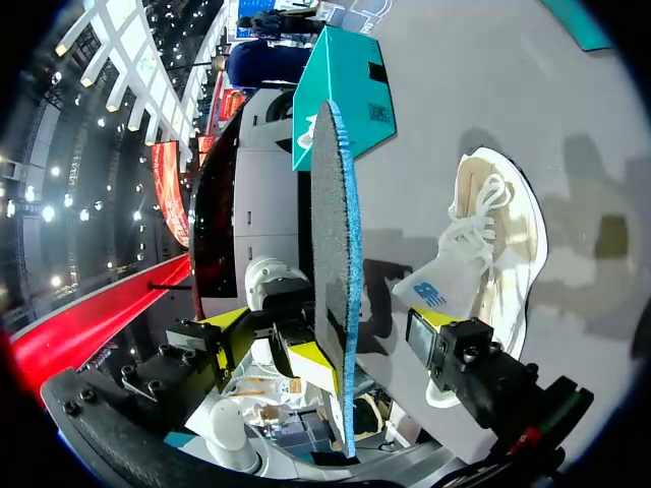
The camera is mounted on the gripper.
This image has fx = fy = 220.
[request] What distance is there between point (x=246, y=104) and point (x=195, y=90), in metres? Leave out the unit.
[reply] 4.75
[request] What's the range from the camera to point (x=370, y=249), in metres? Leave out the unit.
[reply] 0.51
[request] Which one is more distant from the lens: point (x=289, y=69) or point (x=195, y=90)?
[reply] point (x=195, y=90)
